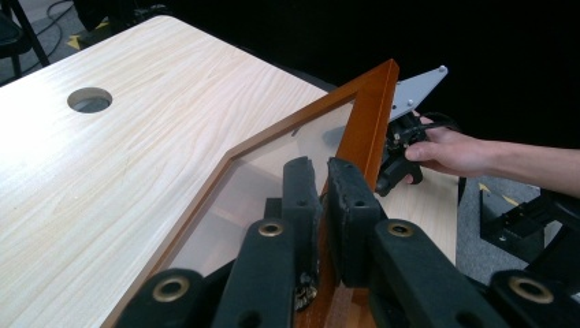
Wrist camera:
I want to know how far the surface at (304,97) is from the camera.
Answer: Depth: 19.9in.
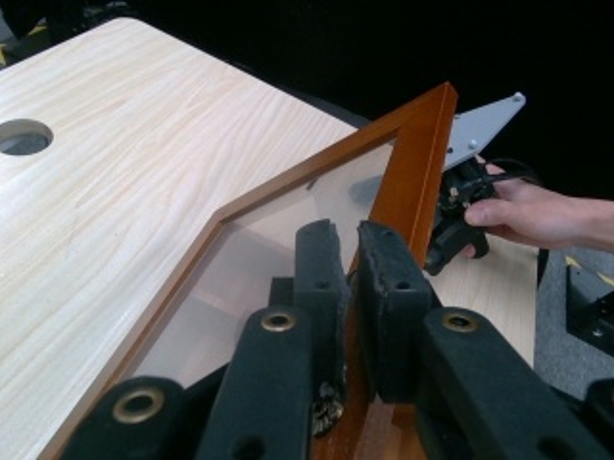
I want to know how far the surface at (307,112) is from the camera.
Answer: Depth: 20.8in.
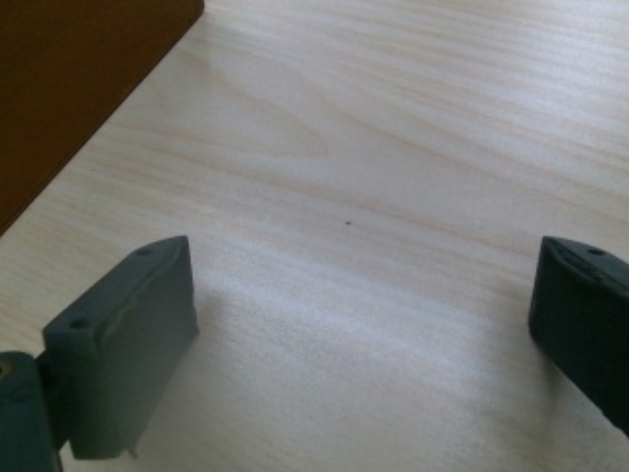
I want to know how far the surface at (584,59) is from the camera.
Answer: Depth: 5.6in.
